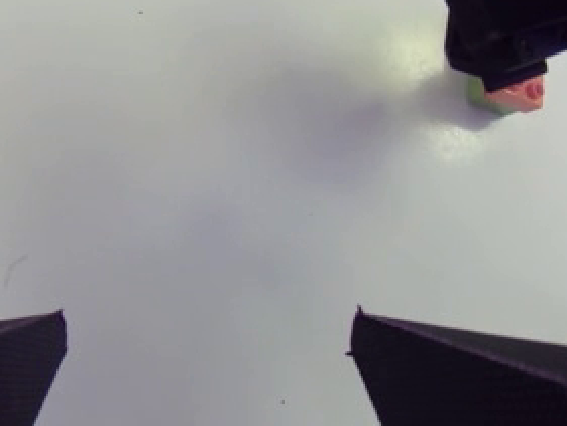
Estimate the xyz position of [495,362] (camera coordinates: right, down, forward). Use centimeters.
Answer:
(3.4, 2.3, 6.3)

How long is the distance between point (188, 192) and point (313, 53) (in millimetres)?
106

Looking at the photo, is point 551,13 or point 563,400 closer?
point 563,400

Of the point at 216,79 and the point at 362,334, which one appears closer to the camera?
the point at 362,334

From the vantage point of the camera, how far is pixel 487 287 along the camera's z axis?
0.265 metres

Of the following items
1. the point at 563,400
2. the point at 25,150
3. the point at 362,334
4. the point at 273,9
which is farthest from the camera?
the point at 273,9

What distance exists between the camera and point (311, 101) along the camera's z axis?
0.250 m

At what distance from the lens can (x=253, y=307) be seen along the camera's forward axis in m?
0.241

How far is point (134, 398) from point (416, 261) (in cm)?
17.6

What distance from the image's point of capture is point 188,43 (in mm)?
240

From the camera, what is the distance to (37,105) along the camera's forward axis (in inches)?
8.83

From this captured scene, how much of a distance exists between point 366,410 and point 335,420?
0.019 m

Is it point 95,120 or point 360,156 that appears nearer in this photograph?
point 95,120

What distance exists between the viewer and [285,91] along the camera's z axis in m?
0.247

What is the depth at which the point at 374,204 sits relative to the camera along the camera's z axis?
0.253m

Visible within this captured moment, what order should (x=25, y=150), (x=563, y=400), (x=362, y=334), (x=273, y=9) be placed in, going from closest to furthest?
(x=563, y=400) < (x=362, y=334) < (x=25, y=150) < (x=273, y=9)

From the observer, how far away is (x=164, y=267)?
0.234m

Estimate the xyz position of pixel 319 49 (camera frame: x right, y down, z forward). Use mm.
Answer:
(23, -93, 252)

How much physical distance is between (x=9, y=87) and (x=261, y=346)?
0.205 metres

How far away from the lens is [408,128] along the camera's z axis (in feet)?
0.849

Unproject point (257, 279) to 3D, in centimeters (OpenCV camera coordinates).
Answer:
(-1.3, 3.5, 24.1)

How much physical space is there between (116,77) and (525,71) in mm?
203

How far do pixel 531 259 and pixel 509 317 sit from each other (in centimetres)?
4.0
